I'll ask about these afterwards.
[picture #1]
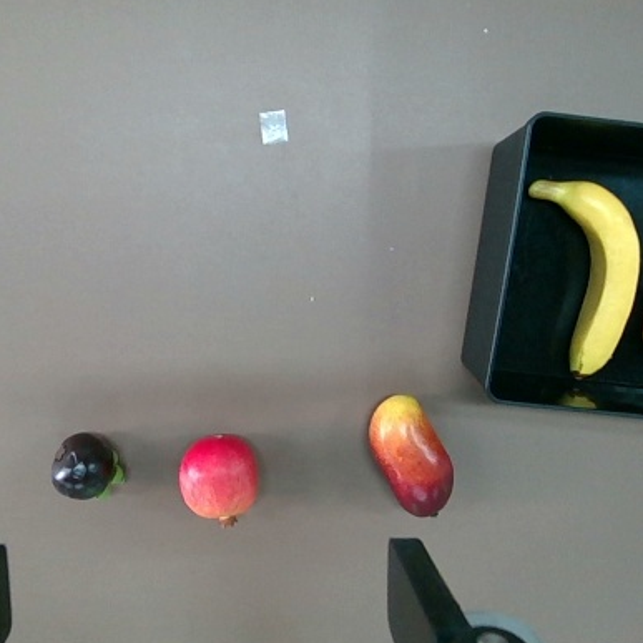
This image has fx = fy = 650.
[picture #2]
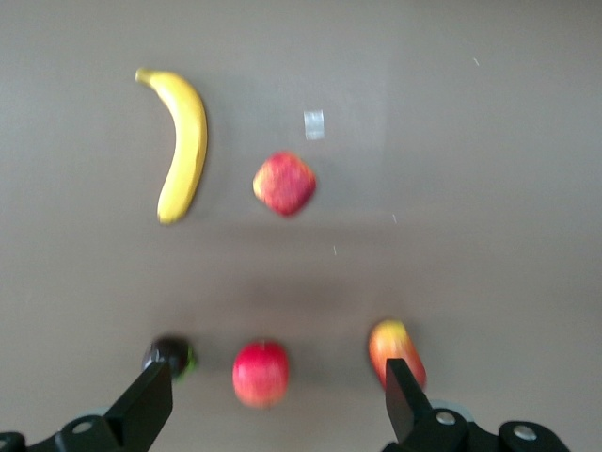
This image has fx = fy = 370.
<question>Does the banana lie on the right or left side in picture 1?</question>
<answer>right</answer>
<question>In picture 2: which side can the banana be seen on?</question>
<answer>left</answer>
